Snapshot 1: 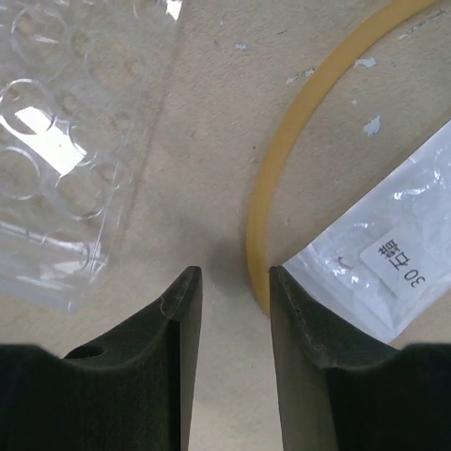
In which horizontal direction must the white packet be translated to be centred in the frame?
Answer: left
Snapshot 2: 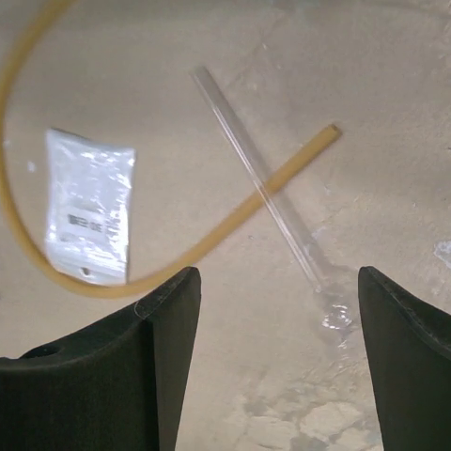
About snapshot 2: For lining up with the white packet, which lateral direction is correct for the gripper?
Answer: left
